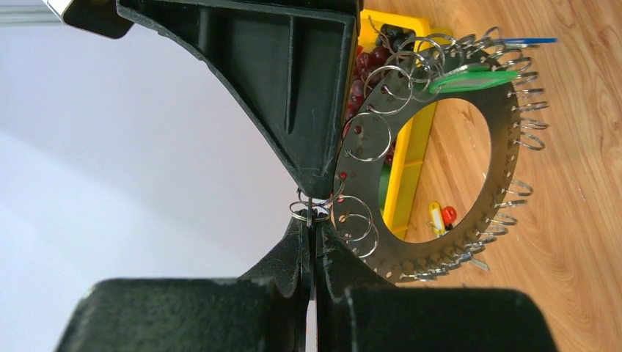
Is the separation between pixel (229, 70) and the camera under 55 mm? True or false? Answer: False
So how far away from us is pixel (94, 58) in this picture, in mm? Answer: About 748 mm
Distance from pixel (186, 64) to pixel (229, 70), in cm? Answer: About 78.7 cm
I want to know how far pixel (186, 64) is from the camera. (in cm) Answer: About 82.1 cm
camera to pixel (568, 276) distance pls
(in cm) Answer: About 31.5 cm
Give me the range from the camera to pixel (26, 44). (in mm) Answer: About 705 mm
